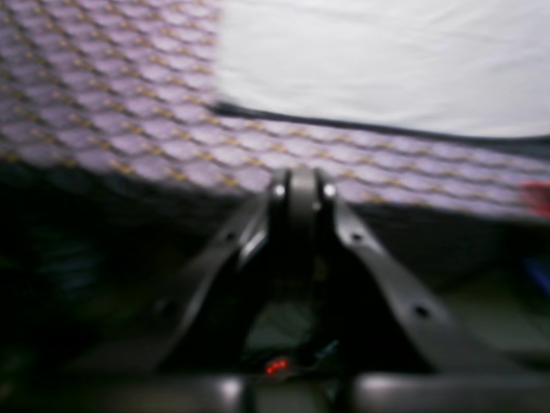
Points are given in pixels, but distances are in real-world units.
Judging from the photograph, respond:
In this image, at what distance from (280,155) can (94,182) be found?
0.138 meters

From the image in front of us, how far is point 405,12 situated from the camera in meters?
0.371

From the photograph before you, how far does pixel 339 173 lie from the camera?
26.0 cm

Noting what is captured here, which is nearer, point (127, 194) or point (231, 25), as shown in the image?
point (127, 194)

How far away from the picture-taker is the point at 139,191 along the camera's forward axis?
0.795 ft

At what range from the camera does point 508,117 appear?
31.8 cm

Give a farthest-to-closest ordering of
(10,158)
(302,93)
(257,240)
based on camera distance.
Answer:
(302,93), (10,158), (257,240)

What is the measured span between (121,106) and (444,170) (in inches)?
10.82

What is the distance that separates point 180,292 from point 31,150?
0.769ft

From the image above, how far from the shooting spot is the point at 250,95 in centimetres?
28.7

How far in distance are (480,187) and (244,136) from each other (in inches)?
8.27

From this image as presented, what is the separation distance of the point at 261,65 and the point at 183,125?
0.102m

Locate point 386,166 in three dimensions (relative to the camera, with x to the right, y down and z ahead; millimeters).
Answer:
(95, -34, 269)

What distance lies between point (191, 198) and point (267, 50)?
0.559ft

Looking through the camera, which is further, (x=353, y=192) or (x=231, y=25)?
(x=231, y=25)

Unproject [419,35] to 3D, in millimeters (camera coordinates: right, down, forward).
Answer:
(163, -193, 355)

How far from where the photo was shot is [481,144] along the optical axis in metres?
0.297

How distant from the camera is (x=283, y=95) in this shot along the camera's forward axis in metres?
0.292

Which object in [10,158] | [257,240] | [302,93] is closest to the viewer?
[257,240]

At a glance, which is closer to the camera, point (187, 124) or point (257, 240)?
point (257, 240)

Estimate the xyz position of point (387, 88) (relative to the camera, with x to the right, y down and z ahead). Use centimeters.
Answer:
(11.1, -11.6, 31.2)

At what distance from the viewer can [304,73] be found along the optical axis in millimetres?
306

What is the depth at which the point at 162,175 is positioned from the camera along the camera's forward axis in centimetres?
24.0
